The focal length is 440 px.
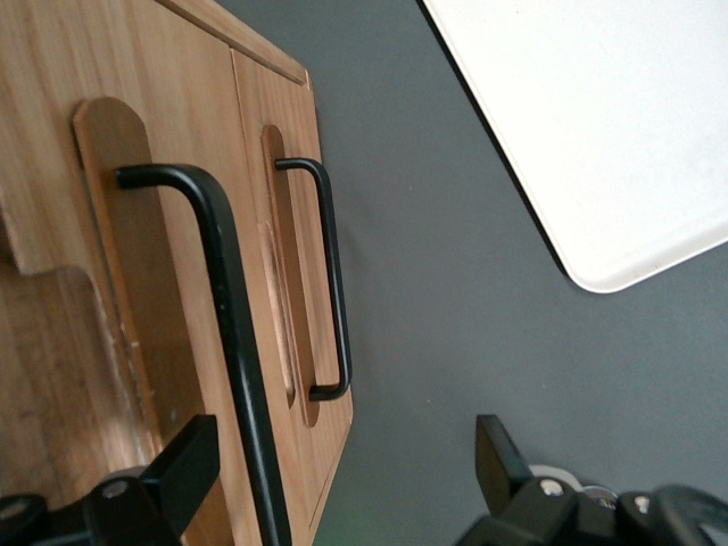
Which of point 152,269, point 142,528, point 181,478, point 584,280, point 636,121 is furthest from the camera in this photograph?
point 584,280

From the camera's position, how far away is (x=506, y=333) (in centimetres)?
42.0

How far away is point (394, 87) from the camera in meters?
0.38

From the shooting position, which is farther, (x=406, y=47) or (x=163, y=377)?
(x=406, y=47)

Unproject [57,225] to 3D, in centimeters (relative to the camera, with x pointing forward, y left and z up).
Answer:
(11.5, 8.3, 1.3)

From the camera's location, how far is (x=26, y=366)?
4.23 inches

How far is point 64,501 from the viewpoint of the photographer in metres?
0.12

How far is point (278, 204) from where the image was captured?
27.4 centimetres

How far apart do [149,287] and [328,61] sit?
0.31 meters

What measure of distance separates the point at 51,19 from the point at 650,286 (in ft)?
1.44

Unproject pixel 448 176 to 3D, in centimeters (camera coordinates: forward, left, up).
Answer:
(39.2, -7.1, 8.6)

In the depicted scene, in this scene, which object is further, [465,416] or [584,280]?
[465,416]

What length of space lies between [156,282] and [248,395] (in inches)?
1.97

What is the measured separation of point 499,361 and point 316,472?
0.21 m

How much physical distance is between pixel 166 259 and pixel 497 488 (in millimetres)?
129

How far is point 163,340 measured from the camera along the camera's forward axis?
15.1 centimetres

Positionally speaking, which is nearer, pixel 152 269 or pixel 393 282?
pixel 152 269

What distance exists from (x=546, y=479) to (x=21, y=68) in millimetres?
160

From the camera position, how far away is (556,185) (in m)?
0.38

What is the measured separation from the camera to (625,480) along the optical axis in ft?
1.44

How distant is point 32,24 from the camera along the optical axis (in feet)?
0.37

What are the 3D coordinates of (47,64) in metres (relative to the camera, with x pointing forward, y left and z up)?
(0.115, 0.086, 0.056)

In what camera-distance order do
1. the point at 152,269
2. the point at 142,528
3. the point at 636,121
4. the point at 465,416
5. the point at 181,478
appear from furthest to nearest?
the point at 465,416 → the point at 636,121 → the point at 152,269 → the point at 181,478 → the point at 142,528
